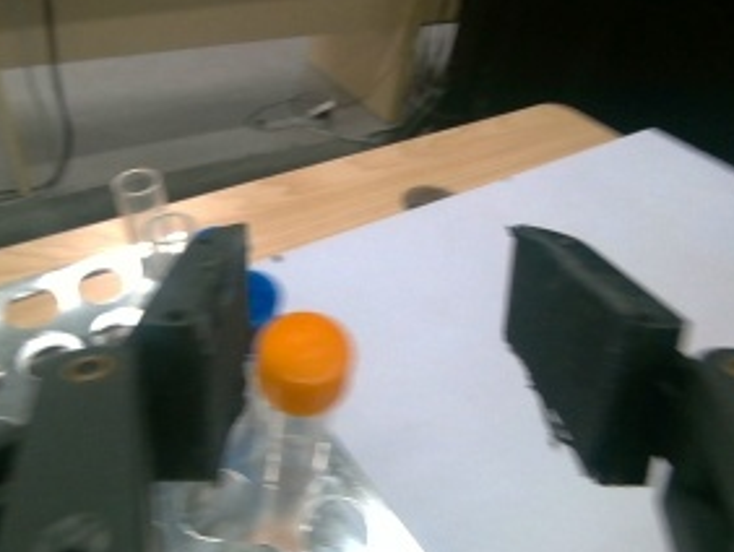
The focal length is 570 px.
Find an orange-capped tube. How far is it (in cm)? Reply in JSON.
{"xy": [298, 399], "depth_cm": 11.7}
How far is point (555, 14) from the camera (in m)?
1.282
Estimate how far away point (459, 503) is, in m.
0.231
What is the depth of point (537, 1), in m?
1.277
